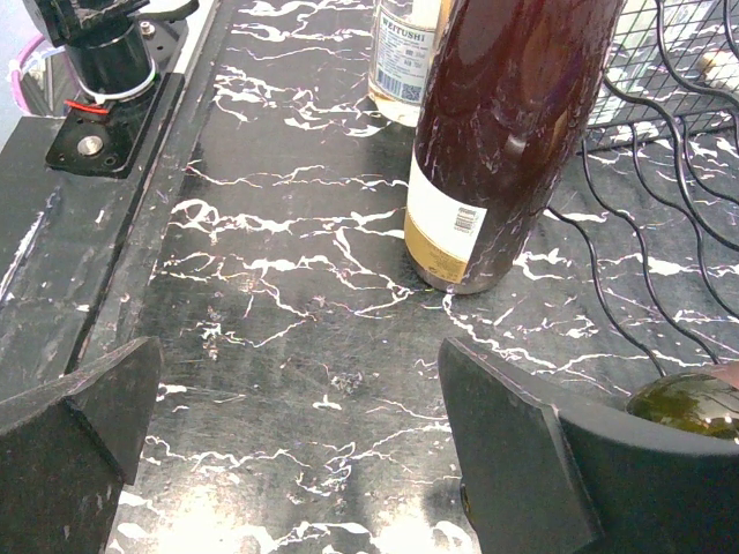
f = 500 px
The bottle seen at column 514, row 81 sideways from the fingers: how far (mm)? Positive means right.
86
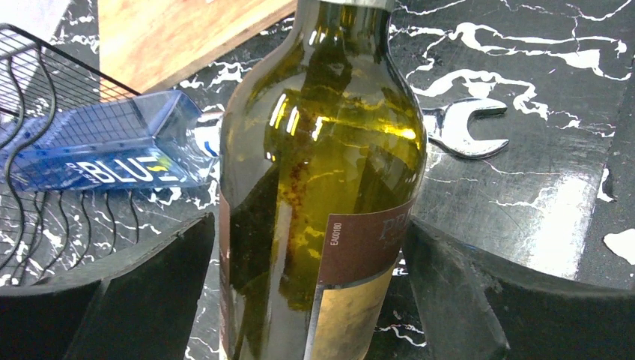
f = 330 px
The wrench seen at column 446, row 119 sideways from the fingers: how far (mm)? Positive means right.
98
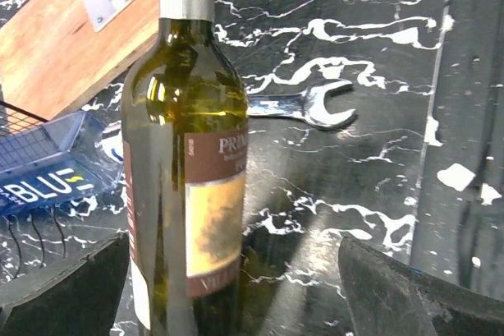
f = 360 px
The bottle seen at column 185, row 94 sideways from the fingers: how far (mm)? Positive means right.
-22
